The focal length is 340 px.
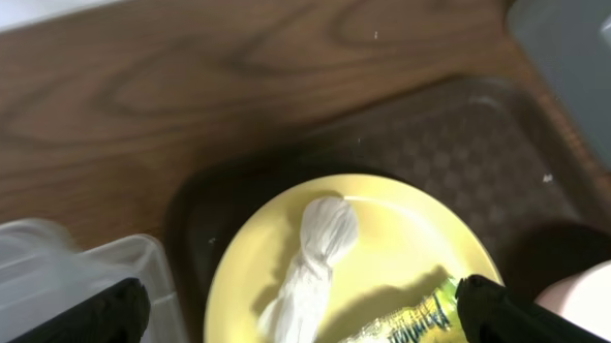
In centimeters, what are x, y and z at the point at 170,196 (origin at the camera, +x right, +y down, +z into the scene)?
(-9.9, 1.9, 24.3)

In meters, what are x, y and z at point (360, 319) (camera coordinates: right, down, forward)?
(0.036, 0.098, 0.220)

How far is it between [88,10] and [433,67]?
30.8cm

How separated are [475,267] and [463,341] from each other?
0.154 feet

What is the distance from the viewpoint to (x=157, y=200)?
24.2 centimetres

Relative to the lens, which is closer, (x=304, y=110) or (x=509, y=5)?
(x=304, y=110)

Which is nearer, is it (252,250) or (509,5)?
(252,250)

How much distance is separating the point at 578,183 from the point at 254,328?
26.0 cm

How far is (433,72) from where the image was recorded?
286mm

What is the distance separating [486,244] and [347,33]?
0.671ft

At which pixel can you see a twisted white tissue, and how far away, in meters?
(313,260), 0.204 meters

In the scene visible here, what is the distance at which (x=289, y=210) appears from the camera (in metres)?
0.223

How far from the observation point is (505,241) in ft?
0.791

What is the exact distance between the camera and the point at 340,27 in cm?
29.9

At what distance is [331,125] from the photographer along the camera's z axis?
261mm

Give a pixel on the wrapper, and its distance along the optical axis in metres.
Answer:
(411, 331), 0.210 metres

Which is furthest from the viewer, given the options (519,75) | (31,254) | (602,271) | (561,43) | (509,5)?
(509,5)

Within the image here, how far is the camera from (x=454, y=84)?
273 millimetres

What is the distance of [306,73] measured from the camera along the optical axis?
28.2 centimetres
